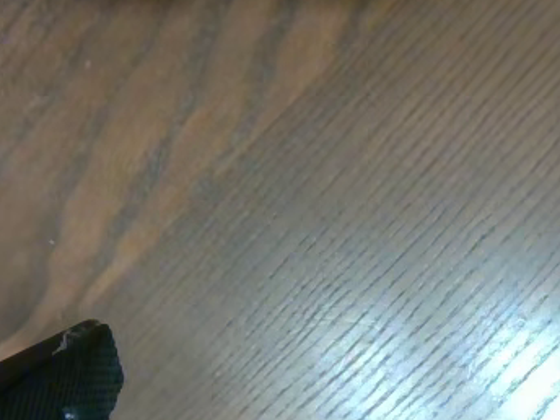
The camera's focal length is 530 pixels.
Of the two, the point at (275,12) and the point at (176,246), the farther is the point at (176,246).
Of the two, the point at (549,293) and the point at (78,391), the farther is the point at (549,293).
Of the two, the point at (48,365) and the point at (262,38), the farther is the point at (262,38).
The point at (78,391) lies at a distance from the point at (176,246) of about 12cm.
From where the picture was taken, the point at (192,261) is about 21cm away.
The distance of the point at (192,261) from the point at (262,38) is about 9cm.
